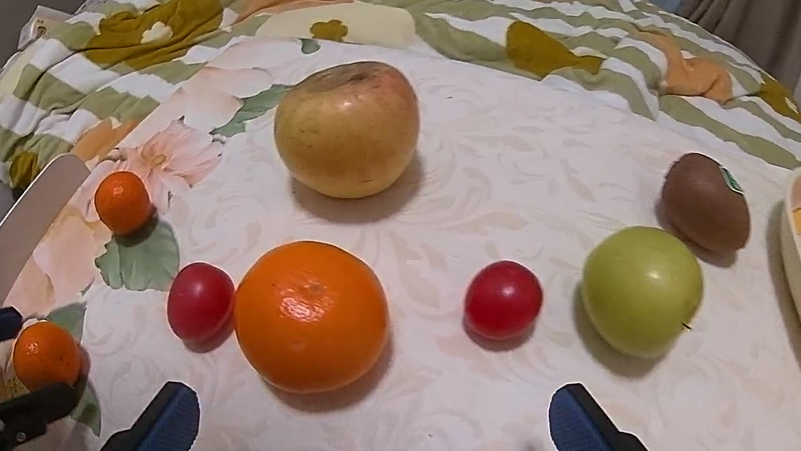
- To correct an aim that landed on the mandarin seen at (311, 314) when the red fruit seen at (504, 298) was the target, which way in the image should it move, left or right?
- Right.
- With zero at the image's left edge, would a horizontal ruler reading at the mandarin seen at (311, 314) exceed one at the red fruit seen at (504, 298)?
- No.
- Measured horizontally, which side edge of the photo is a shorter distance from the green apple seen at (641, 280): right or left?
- Right.
